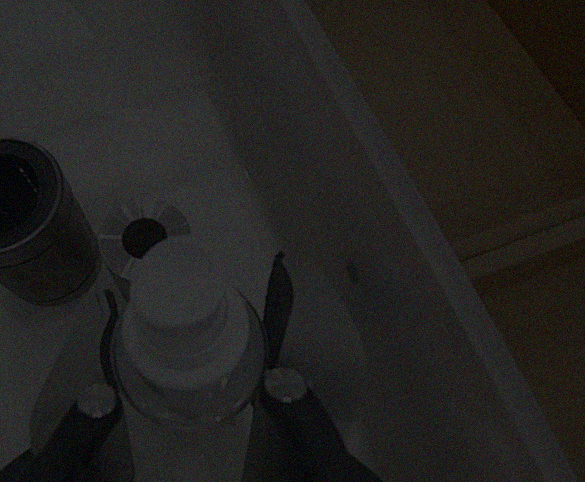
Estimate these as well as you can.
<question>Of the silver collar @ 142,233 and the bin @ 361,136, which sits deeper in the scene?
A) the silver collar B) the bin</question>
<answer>A</answer>
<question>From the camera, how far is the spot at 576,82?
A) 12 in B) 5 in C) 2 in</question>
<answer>A</answer>
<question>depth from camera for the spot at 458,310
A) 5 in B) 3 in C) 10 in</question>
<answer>A</answer>
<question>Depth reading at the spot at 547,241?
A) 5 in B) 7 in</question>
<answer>B</answer>
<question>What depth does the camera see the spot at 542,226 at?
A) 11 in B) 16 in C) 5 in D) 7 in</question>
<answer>D</answer>
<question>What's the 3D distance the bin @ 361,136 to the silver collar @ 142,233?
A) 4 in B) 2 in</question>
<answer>A</answer>
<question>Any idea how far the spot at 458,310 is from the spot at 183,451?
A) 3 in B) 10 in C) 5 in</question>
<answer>C</answer>
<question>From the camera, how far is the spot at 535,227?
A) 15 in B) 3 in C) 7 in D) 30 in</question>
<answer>C</answer>
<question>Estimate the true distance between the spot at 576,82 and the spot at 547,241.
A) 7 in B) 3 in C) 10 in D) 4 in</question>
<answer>A</answer>
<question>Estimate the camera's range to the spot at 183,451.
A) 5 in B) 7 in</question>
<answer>B</answer>
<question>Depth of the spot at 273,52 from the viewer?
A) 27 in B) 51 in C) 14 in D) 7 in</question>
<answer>D</answer>
